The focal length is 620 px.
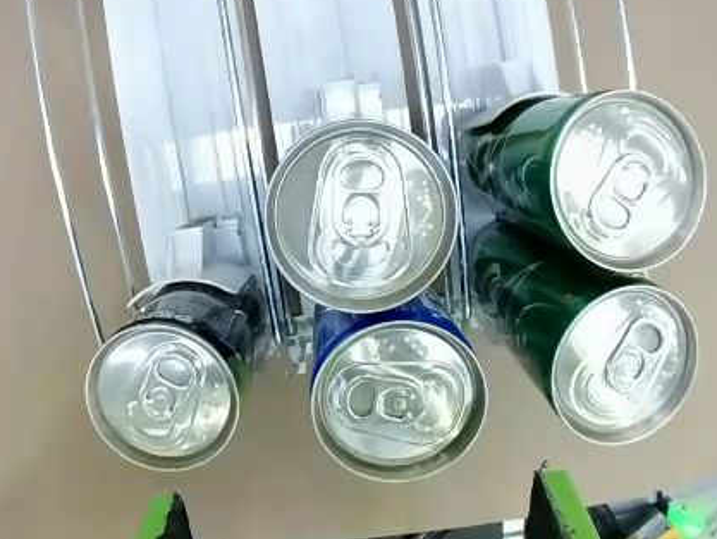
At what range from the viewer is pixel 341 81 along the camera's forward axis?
0.940 ft

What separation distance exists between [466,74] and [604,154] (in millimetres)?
139

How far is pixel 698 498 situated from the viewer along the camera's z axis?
52.2 centimetres

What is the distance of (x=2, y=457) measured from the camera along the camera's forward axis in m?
0.33

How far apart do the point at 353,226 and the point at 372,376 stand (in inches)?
1.68

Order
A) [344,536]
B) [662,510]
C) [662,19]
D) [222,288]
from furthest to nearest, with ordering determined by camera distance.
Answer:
[662,510] > [344,536] > [662,19] > [222,288]

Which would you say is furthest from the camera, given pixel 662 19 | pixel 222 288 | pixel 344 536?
pixel 344 536

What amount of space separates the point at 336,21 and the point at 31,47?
15.6cm

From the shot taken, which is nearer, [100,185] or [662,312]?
[662,312]

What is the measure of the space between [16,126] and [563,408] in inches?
11.32

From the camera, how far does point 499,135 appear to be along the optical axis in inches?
8.70

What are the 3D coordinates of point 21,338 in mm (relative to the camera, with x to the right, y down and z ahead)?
(-188, 36, 311)

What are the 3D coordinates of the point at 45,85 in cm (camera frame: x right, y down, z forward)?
(-15.7, -9.8, 28.2)

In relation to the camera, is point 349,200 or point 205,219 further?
point 205,219

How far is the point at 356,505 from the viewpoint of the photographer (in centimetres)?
34.2

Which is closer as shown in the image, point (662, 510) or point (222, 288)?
point (222, 288)

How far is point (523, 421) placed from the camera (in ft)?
1.10

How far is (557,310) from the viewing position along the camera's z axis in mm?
182

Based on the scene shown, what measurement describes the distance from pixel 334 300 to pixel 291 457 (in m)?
0.19

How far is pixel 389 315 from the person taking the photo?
0.17 meters

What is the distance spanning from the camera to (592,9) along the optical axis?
28.7 centimetres

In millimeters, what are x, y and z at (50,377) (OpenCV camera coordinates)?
(-173, 59, 317)

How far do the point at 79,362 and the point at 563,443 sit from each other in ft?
0.91
